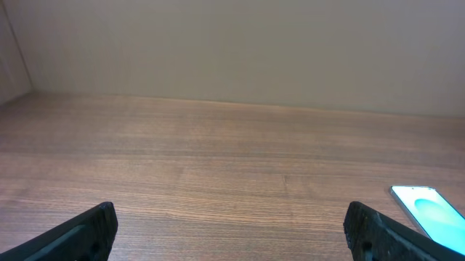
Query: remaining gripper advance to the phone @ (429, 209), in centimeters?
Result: 17.4 centimeters
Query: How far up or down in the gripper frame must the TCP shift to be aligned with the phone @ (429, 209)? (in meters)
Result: Down: 0.170 meters
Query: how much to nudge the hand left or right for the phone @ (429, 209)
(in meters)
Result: Right: 0.275 meters
